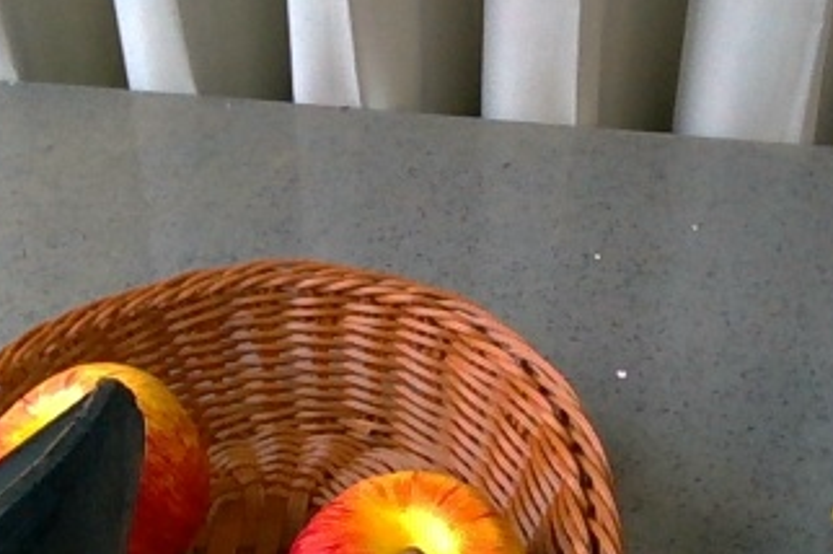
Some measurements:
Measured along the approach axis, the fingertips are short of the wicker basket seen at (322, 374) by two hundred fifty-one millimetres.
Horizontally, the wicker basket is offset from the gripper to the left.
